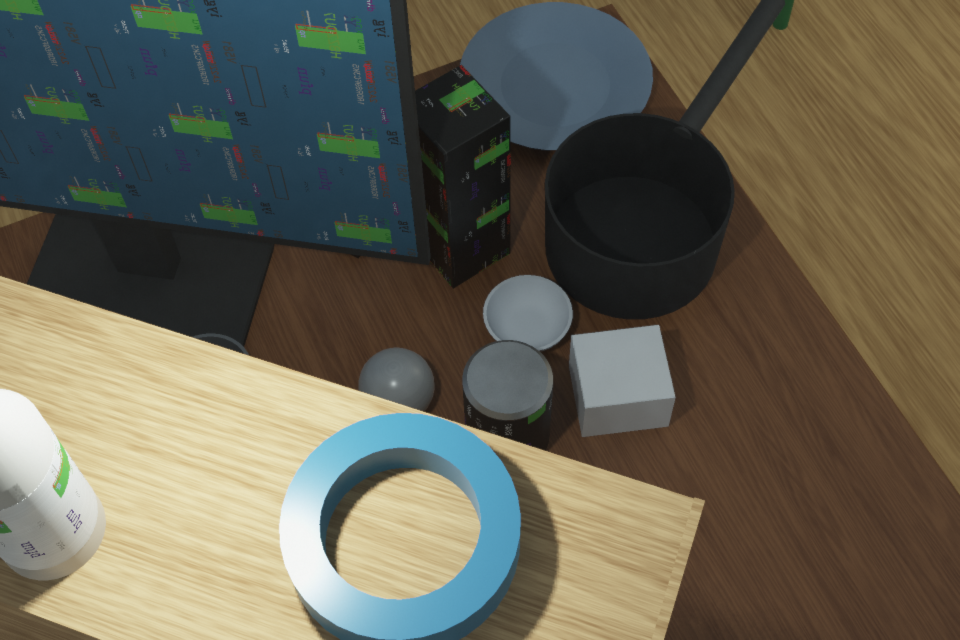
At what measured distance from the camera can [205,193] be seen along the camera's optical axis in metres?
1.08

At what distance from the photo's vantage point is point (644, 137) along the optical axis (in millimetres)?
1239

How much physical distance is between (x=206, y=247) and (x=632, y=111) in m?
0.44

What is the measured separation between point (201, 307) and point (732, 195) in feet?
1.63

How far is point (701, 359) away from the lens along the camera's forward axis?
119.1cm

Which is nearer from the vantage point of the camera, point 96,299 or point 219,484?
point 219,484

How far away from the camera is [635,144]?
1.25m

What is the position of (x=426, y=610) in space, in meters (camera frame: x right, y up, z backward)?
(-0.024, -0.132, -0.592)

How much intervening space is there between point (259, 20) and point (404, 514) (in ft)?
1.31

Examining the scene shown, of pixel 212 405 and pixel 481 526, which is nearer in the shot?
pixel 481 526

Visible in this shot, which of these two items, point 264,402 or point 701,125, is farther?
point 701,125

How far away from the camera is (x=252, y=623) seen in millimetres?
615

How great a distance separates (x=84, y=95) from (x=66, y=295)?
0.957 feet

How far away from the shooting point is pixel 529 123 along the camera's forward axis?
132.6cm

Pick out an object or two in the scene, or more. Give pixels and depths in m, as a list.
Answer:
- monitor [207, 146]: 1.020 m
- bowl [528, 311]: 1.215 m

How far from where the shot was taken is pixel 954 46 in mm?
2314

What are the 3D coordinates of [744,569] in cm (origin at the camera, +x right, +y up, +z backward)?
(22.0, -20.8, -108.9)

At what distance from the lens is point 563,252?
1176 mm
